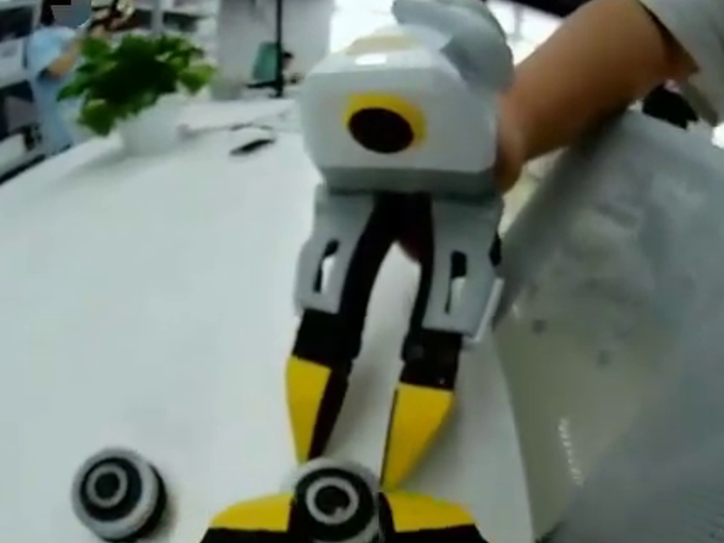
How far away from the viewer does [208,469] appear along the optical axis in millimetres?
132

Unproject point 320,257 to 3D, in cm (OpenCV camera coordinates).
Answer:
(-1.9, -0.6, 16.3)

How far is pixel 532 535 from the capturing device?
0.115 m

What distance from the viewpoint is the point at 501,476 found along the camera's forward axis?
143 millimetres

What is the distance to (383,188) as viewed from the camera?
158mm

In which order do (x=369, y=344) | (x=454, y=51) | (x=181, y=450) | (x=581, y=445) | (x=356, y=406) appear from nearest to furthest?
(x=454, y=51)
(x=181, y=450)
(x=356, y=406)
(x=369, y=344)
(x=581, y=445)

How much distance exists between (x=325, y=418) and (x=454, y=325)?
0.067 metres

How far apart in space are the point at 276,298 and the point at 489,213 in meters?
0.157

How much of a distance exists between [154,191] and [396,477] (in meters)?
0.480

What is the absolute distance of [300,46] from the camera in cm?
432.9

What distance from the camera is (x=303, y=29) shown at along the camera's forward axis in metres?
4.203

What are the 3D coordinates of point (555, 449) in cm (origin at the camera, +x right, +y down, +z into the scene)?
(68.9, 58.0, 100.5)

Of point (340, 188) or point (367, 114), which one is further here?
point (340, 188)

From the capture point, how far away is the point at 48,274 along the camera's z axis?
0.834 ft

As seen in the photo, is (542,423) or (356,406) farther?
(542,423)

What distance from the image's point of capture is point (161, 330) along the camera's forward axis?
0.675 feet

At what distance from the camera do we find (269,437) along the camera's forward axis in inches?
5.98

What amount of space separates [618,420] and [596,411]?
115 millimetres

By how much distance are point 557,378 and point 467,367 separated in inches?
49.95

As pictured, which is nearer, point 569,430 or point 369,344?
point 369,344

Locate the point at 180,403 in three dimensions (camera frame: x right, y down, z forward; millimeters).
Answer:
(-95, 67, 161)

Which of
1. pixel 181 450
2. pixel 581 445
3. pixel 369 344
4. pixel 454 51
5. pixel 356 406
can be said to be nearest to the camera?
pixel 454 51

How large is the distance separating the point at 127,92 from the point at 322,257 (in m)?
0.698
